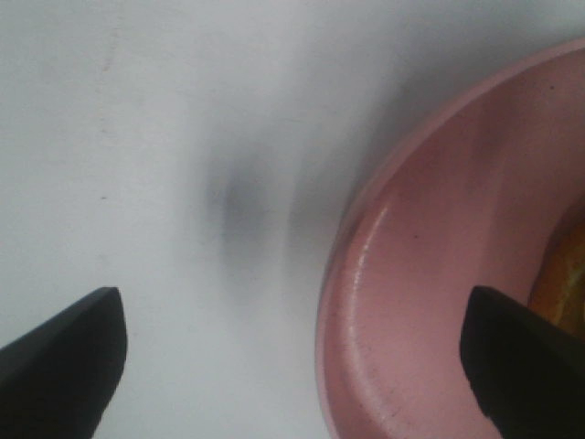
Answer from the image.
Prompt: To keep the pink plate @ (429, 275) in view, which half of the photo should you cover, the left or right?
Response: left

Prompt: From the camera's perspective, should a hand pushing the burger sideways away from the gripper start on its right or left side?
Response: left

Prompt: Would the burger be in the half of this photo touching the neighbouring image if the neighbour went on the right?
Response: yes

